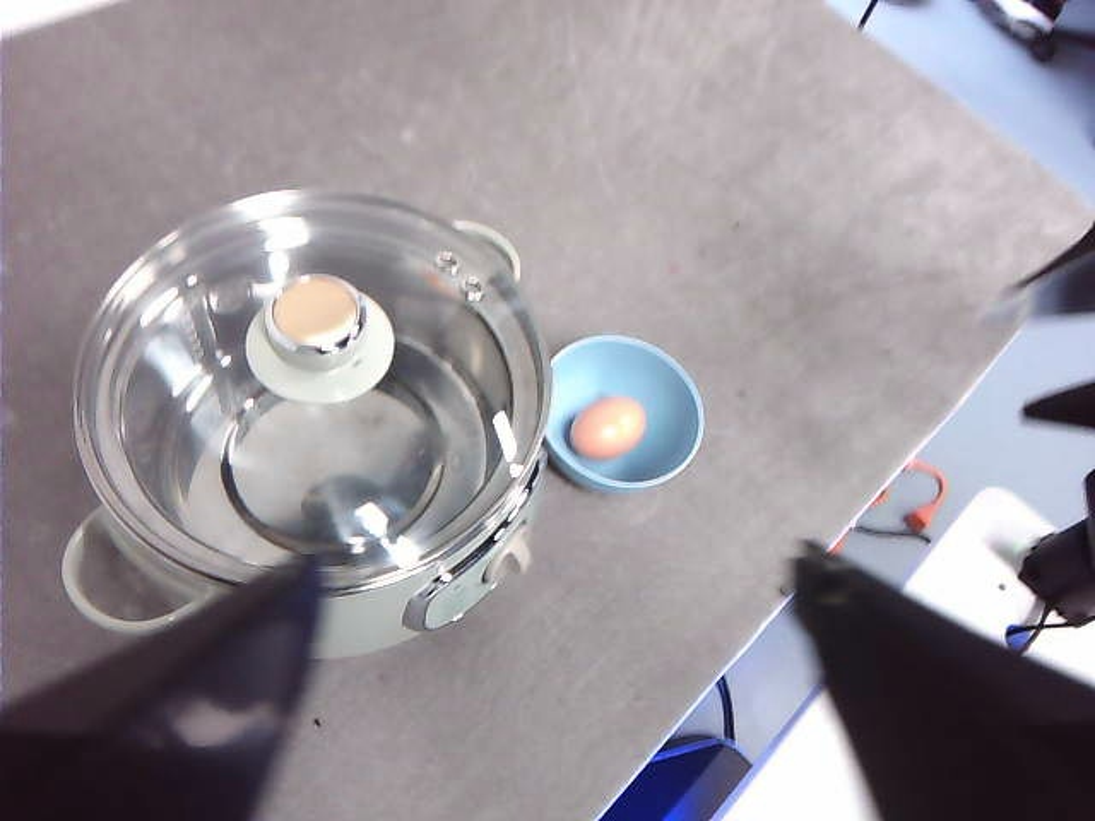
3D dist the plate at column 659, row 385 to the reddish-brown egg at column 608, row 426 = 5.5 cm
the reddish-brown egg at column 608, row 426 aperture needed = 5.3 cm
